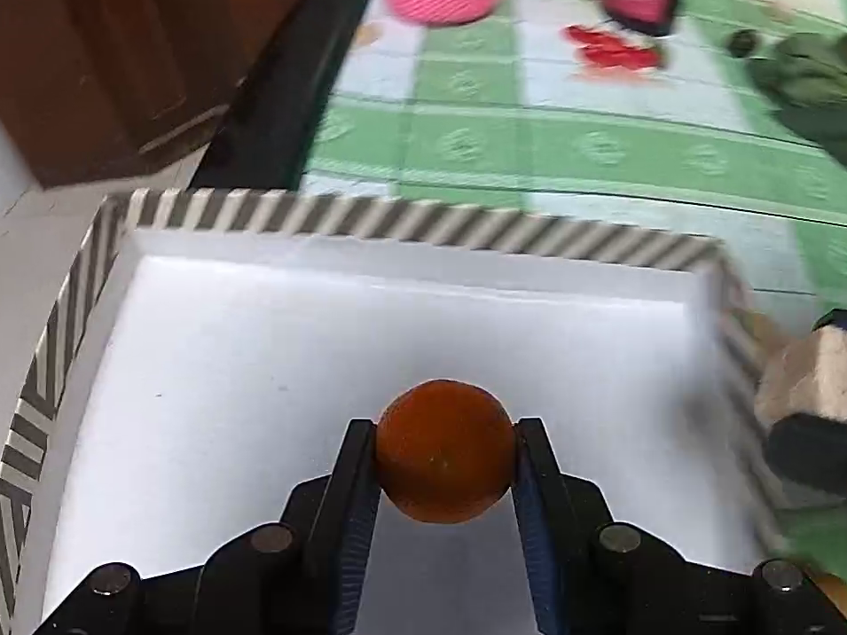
Pushed sideways the long way to the frame's border, which border does the block near 812,378 hit, left or right? Answer in JSON. -> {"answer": "left"}
If the image is cropped to the columns between its left edge and the block near 812,378's center, is the small round brown-orange fruit near 442,453's center inside the crop? Answer in JSON. -> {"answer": "yes"}
